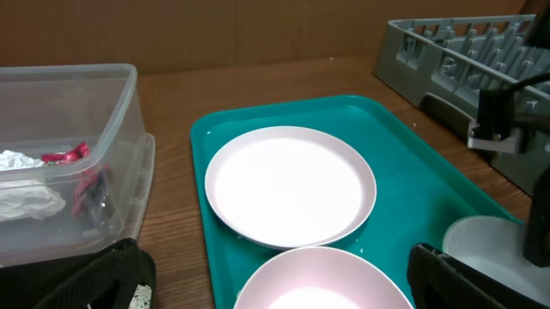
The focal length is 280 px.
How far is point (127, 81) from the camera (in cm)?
29.4
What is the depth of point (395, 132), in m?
0.41
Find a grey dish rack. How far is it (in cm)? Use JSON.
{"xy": [455, 59], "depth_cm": 41.2}
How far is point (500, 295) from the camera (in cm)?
6.1
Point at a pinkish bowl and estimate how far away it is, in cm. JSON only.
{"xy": [326, 279], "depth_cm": 21.4}
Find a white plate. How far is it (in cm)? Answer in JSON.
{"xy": [288, 185], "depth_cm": 31.9}
